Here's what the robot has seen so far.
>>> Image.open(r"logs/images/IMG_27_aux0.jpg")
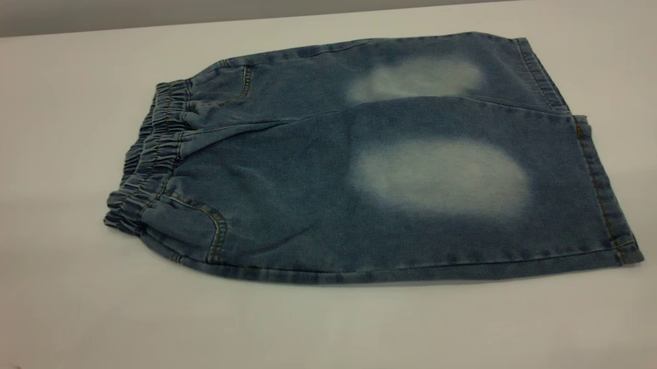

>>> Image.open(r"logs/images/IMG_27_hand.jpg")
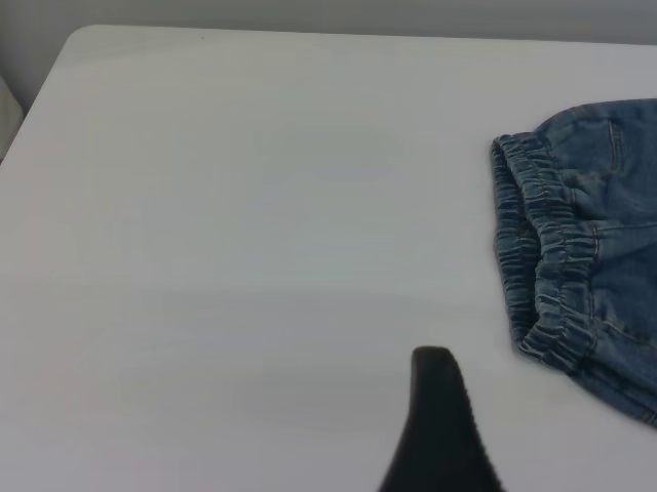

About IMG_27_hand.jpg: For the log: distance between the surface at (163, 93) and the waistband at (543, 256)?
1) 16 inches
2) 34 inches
1)
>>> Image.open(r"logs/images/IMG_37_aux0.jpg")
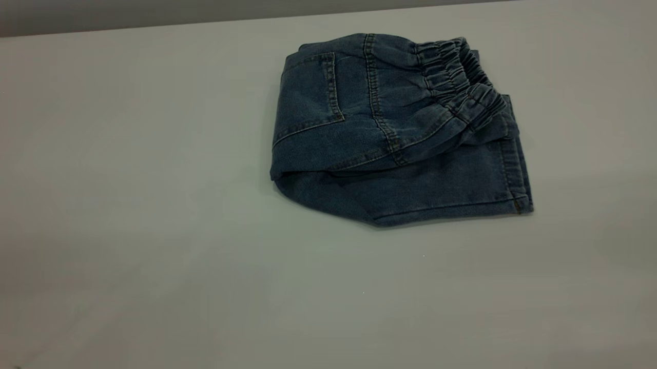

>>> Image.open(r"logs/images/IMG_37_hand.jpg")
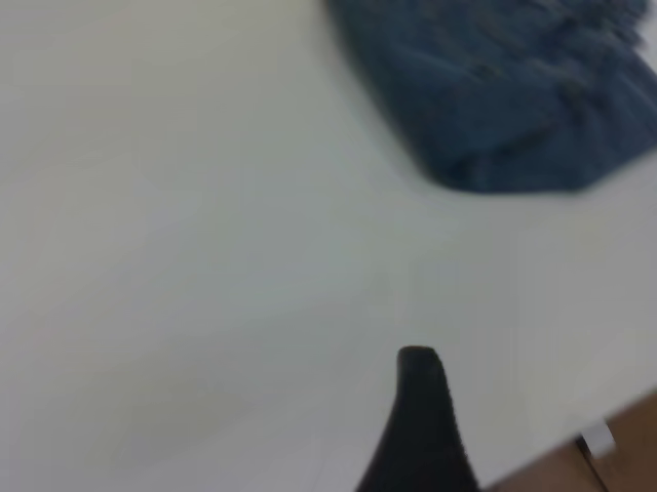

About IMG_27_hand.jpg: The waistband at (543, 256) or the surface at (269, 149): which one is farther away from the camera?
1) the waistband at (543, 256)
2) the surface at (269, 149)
2)
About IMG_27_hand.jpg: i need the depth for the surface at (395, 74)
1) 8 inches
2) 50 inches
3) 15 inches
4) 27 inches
4)
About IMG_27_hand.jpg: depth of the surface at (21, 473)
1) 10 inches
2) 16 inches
2)
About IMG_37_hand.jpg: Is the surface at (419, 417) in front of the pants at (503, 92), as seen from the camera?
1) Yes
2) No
1)
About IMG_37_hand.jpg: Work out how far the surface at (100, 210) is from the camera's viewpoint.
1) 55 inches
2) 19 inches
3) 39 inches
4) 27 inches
2)
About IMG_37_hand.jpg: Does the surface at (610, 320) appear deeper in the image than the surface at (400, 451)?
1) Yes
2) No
1)
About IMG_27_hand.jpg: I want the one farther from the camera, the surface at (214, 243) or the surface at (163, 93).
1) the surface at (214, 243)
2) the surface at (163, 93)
2)
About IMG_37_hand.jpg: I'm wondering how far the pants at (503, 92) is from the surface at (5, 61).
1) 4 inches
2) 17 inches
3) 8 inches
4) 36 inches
2)
